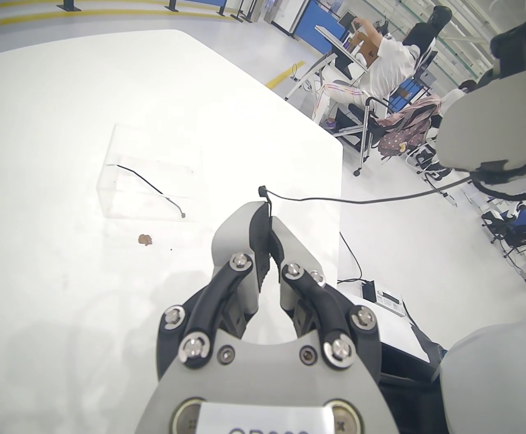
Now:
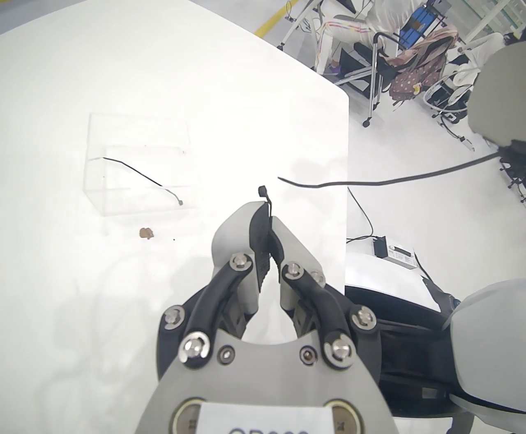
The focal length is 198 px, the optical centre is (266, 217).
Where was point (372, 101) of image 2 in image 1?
[362, 154]
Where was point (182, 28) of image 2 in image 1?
[204, 72]
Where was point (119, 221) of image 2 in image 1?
[121, 224]
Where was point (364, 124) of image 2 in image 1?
[354, 173]
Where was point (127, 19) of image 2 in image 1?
[157, 56]
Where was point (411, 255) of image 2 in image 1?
[399, 302]
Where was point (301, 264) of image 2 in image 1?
moved
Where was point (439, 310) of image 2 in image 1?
[428, 360]
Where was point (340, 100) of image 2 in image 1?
[335, 148]
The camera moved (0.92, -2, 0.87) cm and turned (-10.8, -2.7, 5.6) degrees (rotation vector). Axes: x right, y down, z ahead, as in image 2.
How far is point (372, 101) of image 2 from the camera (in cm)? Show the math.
In image 1: (362, 154)
Lens distortion: small
Corrected for the turn = (362, 154) rotated by (10.8, 2.7, -5.6) degrees = (374, 96)
Shift in y = 96 − 101 = -5 px, too small to triangulate
Estimated depth ≈ 189.1 cm
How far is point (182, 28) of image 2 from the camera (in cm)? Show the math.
In image 1: (204, 72)
Lens distortion: too large to triangulate
Estimated depth ≈ 37.2 cm
